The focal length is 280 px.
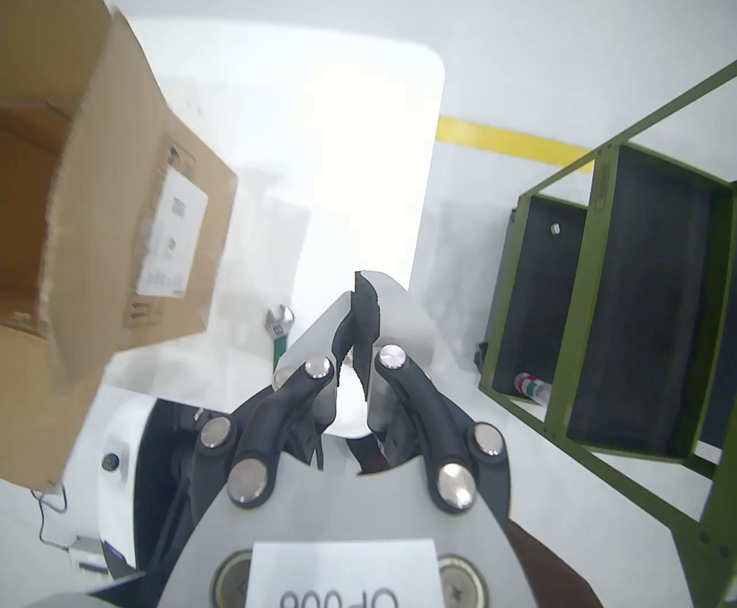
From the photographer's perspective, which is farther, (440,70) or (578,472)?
(578,472)

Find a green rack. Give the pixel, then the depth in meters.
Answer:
(604, 288), 0.561 meters

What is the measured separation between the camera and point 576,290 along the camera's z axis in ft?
1.885

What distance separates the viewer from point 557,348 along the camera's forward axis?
33.74 inches

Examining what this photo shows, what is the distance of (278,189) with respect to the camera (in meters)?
0.404

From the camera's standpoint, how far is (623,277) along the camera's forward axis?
0.562 meters

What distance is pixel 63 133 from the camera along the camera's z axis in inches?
12.19

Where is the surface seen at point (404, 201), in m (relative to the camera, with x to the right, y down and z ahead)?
(0.067, -0.132, 0.396)

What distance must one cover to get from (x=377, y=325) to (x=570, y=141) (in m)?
1.317

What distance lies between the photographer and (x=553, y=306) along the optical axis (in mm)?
859

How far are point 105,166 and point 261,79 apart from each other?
33.5 cm

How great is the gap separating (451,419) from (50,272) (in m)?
0.215

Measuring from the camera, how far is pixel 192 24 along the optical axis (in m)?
0.407

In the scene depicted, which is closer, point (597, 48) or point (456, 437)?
point (456, 437)

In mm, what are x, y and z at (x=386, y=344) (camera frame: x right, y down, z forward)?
(10, 18, 97)

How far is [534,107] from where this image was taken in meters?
0.981

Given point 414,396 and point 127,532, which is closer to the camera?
point 414,396

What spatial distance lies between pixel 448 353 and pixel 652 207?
685mm

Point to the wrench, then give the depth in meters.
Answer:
[279, 327], 0.395 meters
